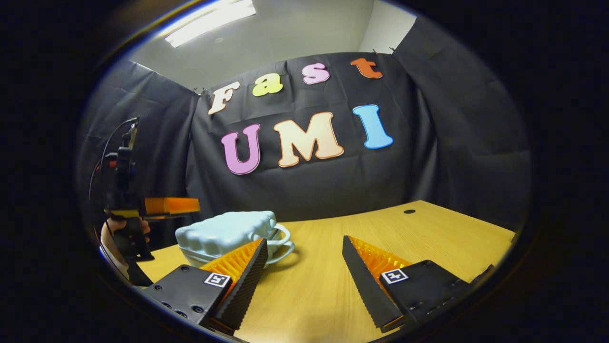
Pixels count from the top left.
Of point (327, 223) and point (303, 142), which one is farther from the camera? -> Point (303, 142) lies farther out.
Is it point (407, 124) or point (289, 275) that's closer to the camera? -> That's point (289, 275).
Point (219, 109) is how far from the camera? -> 0.973 m from the camera.
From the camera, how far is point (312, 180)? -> 0.863 m.
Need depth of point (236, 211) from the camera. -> 0.904 m or so.
